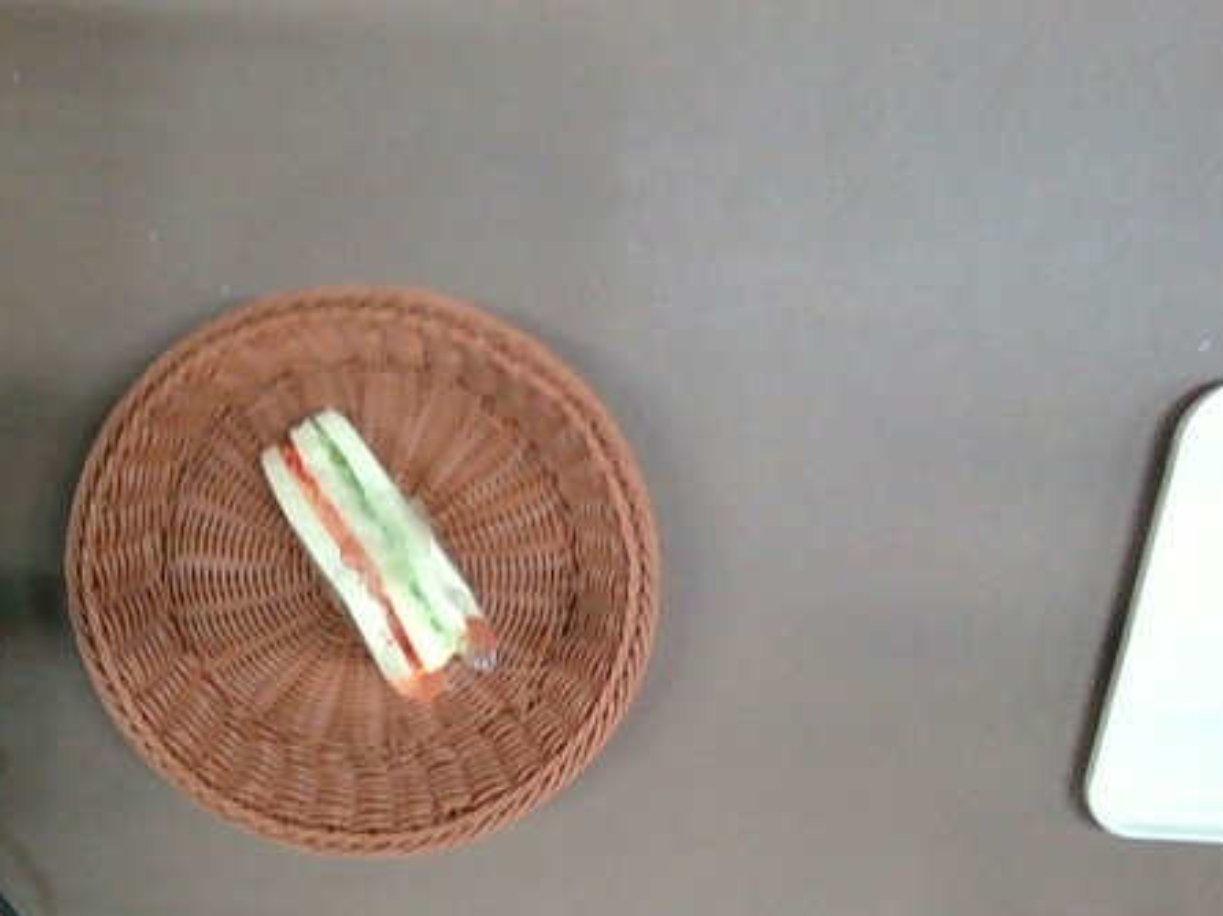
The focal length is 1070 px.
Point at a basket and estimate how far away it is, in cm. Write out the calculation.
Pixel: (179, 654)
Edges: (64, 571), (659, 571)
Size in the image = 659 − 64 = 595 px
True size ≈ 29.4 cm
Distance from the camera = focal length × true size / size in the image = 1070 × 29.4 / 595 = 52.9 cm
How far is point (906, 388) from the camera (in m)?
0.555
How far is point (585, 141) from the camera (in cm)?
52.2
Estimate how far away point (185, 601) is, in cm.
57.5
